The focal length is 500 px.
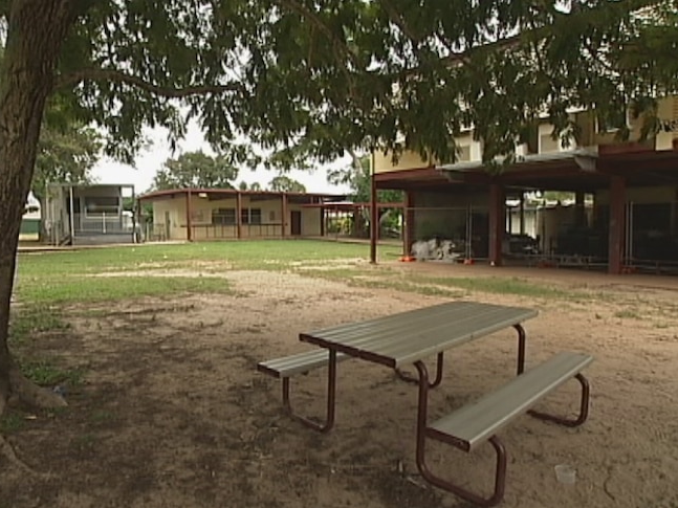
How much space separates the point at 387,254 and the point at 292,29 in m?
15.4

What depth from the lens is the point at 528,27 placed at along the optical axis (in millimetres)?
3379

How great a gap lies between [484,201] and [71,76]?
52.0 feet

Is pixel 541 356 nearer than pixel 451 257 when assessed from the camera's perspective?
Yes

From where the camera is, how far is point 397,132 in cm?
492

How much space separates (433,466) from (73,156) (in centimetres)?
2272

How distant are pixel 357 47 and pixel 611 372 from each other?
3.66 m

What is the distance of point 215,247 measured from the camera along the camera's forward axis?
23164 mm

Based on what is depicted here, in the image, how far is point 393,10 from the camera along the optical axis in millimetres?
3791

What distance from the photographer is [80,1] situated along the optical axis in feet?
10.6

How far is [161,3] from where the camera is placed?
4.52m

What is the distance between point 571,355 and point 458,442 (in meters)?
1.89

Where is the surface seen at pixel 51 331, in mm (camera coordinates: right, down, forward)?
(-3340, 901, 5670)

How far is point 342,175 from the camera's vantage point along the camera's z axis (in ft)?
128

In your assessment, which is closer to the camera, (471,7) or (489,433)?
(489,433)

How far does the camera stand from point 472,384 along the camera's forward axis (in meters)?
4.04

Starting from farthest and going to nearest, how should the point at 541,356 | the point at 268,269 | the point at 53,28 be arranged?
1. the point at 268,269
2. the point at 541,356
3. the point at 53,28

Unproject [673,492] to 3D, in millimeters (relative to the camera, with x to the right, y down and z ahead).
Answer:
(1622, 1162, 2490)

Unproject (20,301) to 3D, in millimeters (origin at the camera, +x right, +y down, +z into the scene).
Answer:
(-5113, 756, 7804)

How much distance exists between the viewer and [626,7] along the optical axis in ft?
9.42

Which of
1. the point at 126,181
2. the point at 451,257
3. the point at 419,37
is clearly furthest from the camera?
the point at 126,181

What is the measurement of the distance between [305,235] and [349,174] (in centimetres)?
620
